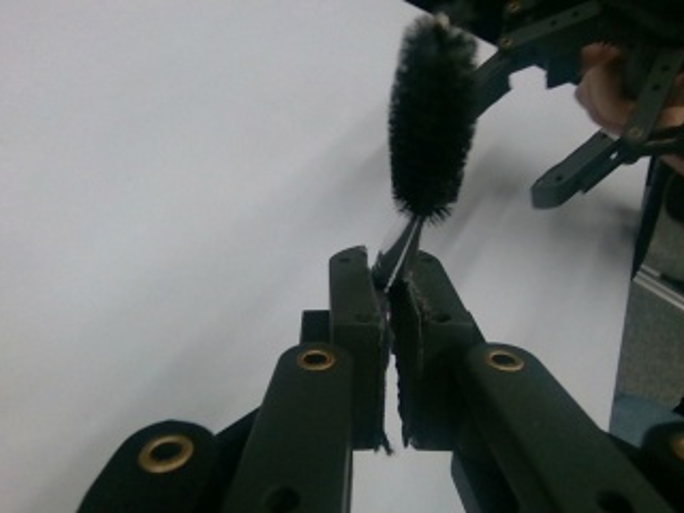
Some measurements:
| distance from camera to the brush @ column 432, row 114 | 75 millimetres. |
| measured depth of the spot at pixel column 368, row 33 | 446 millimetres. |
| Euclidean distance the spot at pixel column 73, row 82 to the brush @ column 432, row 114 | 315 millimetres. |
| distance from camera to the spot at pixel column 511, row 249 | 318 millimetres. |
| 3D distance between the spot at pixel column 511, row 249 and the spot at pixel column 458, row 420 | 260 millimetres. |
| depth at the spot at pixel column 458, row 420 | 79 millimetres. |
